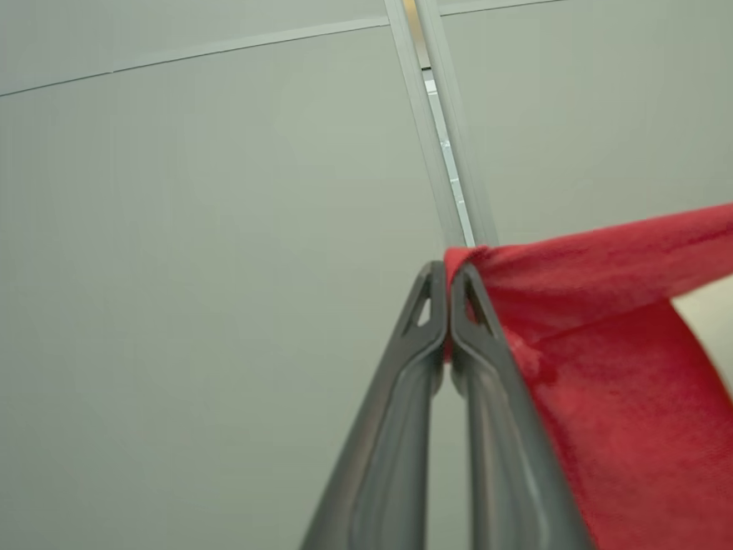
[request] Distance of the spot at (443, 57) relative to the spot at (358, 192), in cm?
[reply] 26.9
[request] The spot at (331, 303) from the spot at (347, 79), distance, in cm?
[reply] 36.5
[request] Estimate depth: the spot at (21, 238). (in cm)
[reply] 68.6
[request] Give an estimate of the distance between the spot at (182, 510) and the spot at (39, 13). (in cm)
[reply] 81.9
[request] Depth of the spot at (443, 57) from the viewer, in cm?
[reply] 64.4
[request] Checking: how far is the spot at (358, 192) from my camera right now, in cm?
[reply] 65.4
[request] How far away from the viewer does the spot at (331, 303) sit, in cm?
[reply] 65.0
